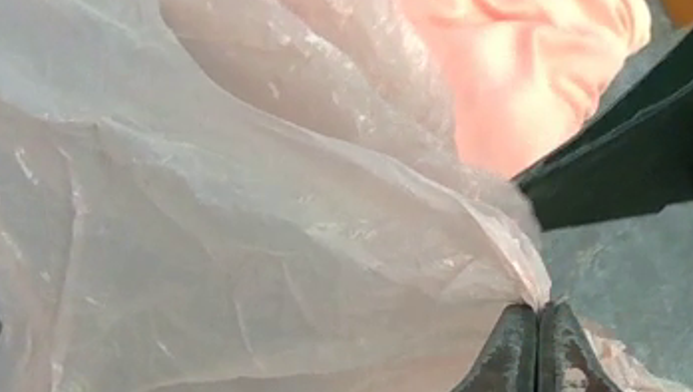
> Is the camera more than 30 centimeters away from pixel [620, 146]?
no
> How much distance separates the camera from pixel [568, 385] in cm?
10.3
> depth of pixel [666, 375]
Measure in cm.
42.5
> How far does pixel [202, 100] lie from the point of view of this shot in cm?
20.6
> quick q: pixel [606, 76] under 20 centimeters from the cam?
no
